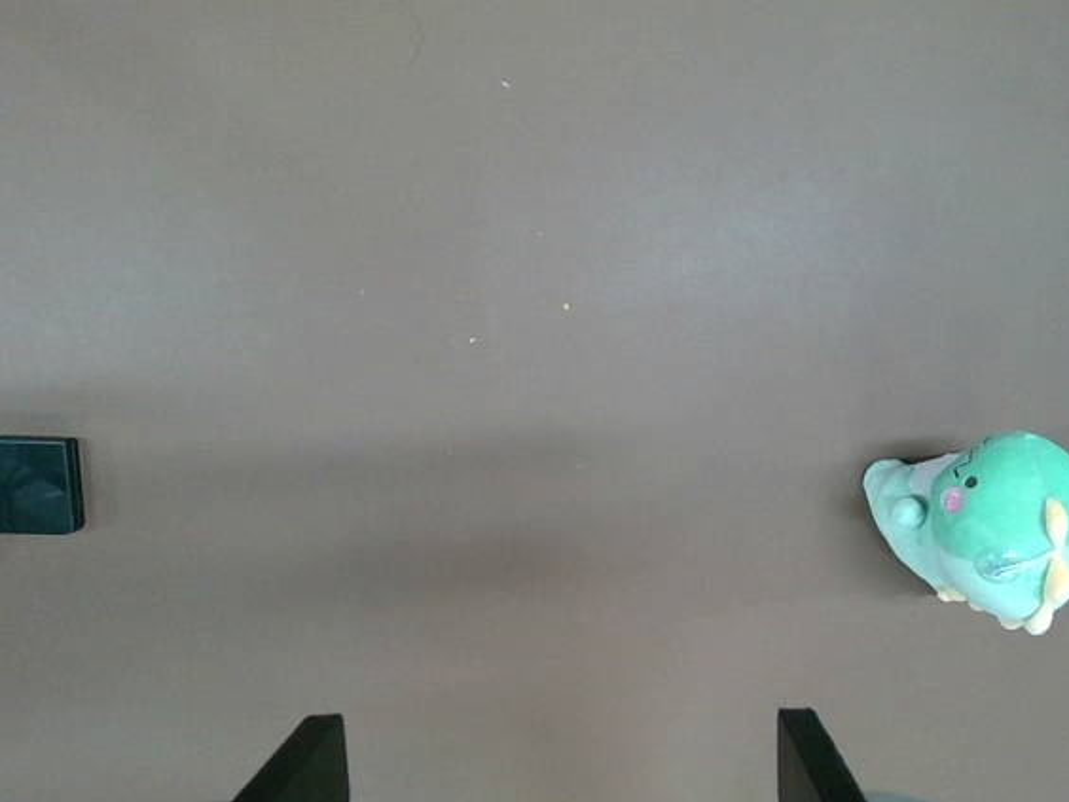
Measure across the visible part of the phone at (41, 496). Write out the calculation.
Real span ≈ 8.6 cm
Edges: (41, 437), (41, 533)
Apparent span = 533 - 437 = 96 px
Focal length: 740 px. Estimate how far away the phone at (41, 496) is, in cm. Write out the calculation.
Depth = focal length * real span / apparent span = 740 * 8.6 / 96 = 66.3 cm
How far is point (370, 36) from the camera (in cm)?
56.9
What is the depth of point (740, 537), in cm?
64.1
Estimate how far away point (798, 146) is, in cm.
57.9
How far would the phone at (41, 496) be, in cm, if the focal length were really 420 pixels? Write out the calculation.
Depth = focal length * real span / apparent span = 420 * 8.6 / 96 = 37.6 cm
